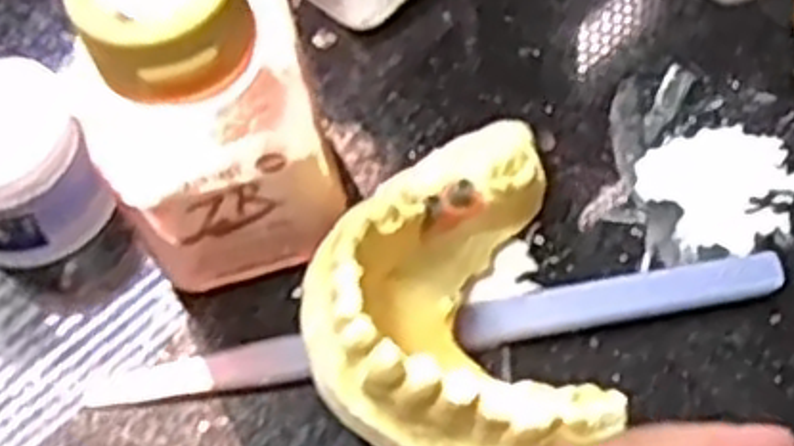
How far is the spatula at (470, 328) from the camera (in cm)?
23.8
